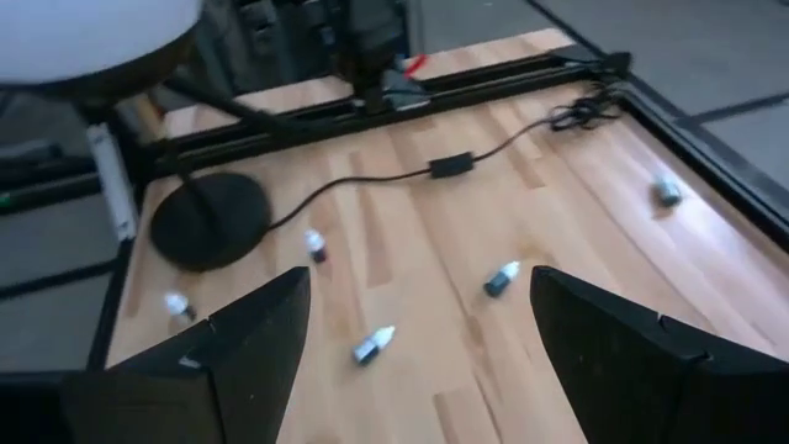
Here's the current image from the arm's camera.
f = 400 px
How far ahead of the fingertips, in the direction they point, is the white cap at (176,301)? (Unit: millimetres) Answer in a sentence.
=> Projected onto the approach axis, the distance from the fingertips to the white cap at (176,301) comes to 260 millimetres.
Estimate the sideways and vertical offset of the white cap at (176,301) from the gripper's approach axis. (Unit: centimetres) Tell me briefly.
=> Move the gripper 23.5 centimetres left and 16.9 centimetres down.
